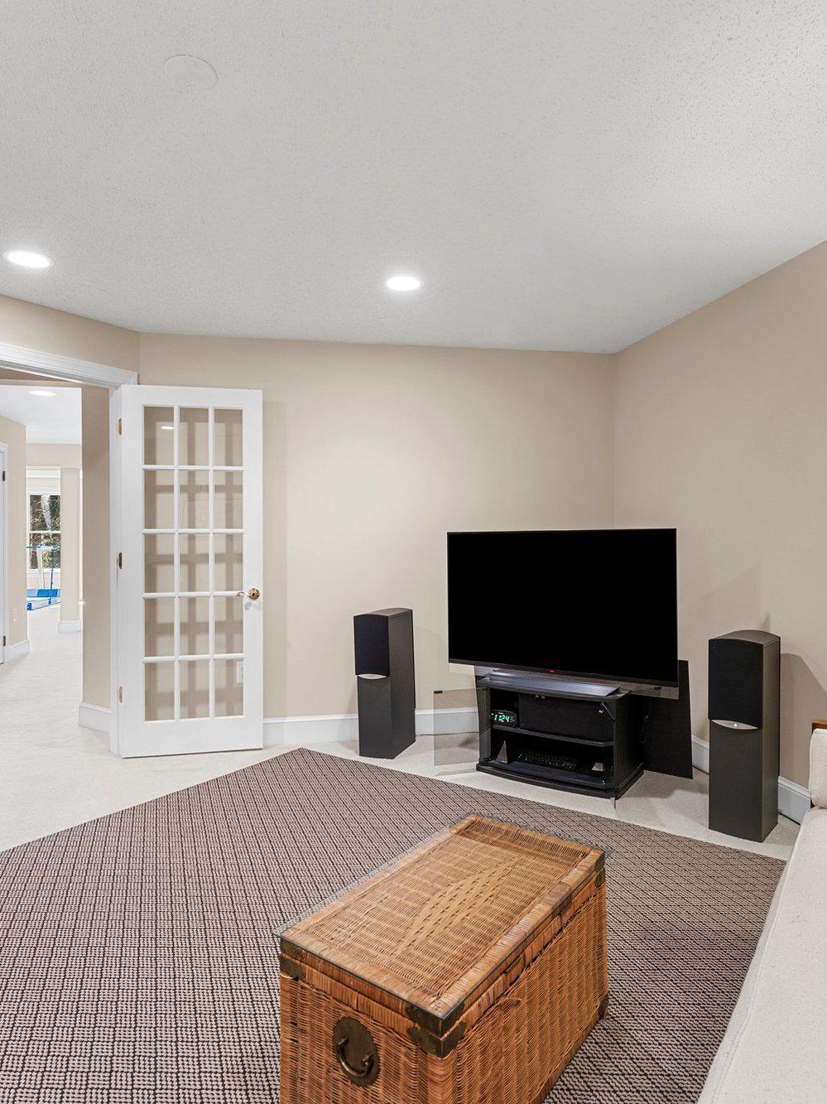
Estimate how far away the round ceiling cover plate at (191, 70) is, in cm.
164.1
